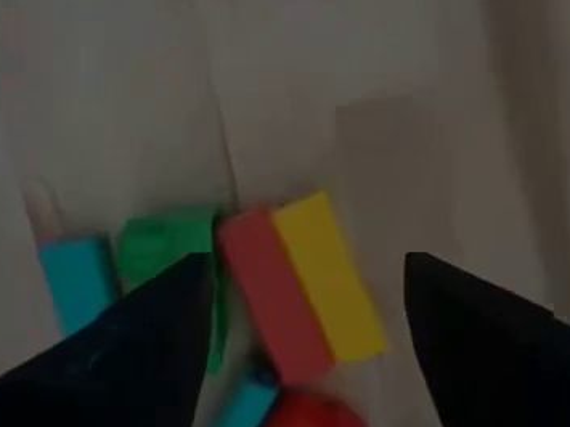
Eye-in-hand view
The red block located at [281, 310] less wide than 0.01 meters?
No
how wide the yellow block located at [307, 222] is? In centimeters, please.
Close to 2.2 centimeters.
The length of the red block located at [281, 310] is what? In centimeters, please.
It's 7.9 centimeters long.
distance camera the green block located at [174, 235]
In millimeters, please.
Estimated at 206 millimeters.
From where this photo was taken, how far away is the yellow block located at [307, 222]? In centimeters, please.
The yellow block located at [307, 222] sits about 21.5 centimeters away.
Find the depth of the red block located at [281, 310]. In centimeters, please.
About 22.2 centimeters from the camera.
